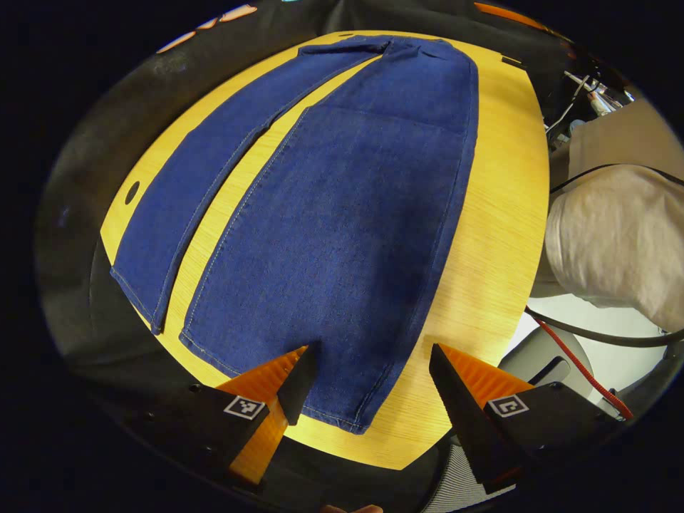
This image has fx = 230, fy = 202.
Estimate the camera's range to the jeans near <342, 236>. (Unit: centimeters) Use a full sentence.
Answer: The jeans near <342, 236> sit 16.2cm from the camera.
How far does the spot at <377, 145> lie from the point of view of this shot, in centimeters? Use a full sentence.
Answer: The range from the camera to the spot at <377, 145> is 17.5cm.
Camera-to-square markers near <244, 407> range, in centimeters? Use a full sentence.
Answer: The square markers near <244, 407> are at a depth of 6.4cm.
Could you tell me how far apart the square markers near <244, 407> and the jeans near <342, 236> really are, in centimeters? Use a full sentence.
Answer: In the real scene, the square markers near <244, 407> and the jeans near <342, 236> are separated by 13.4cm, point to point.
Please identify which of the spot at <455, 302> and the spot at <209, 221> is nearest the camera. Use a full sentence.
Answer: Depth-wise, of the spot at <455, 302> and the spot at <209, 221>, the nearer is the spot at <455, 302>.
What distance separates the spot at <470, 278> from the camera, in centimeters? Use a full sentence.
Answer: The z-distance from the camera to the spot at <470, 278> is 13.7cm.
